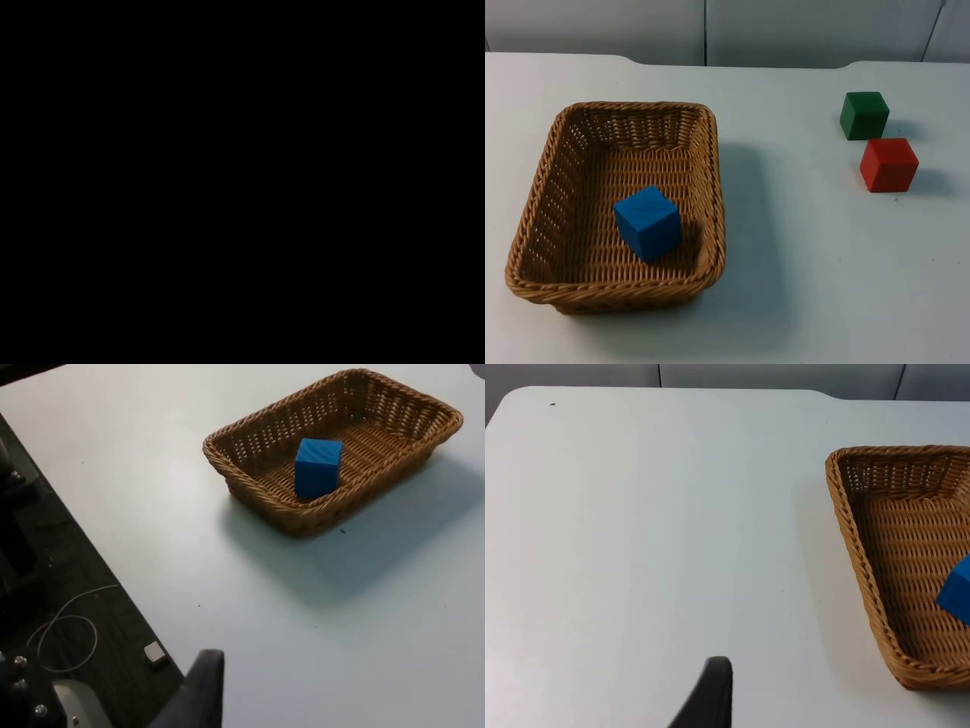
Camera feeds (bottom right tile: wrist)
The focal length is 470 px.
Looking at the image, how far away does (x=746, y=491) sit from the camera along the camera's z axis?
0.601 m

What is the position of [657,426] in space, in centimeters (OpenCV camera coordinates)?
(-10.3, -17.7, 69.7)

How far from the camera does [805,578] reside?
50.3cm

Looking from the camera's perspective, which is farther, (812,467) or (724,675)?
(812,467)

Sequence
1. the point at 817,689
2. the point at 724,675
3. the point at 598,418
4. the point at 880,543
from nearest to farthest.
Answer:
the point at 724,675
the point at 817,689
the point at 880,543
the point at 598,418

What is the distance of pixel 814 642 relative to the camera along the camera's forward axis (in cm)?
44.9

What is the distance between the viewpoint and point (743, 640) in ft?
1.474

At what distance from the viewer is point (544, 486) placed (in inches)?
23.58

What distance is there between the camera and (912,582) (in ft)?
1.607

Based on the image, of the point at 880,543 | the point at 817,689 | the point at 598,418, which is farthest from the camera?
the point at 598,418

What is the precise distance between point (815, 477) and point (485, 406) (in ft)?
2.096

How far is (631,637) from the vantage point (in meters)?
0.450

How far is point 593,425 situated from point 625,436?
5.6cm

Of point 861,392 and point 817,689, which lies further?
point 861,392

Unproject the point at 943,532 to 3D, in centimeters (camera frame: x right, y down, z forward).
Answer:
(24.8, -1.6, 54.0)

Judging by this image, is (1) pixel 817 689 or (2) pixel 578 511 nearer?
(1) pixel 817 689

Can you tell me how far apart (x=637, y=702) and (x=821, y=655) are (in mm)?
172

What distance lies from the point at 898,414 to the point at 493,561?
1.976 feet

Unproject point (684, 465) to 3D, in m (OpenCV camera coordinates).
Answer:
(-0.058, -0.109, 0.634)

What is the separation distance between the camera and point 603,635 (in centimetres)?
45.1

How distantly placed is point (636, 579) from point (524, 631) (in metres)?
0.118

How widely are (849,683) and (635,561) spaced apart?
25.4cm

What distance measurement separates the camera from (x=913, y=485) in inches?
22.64
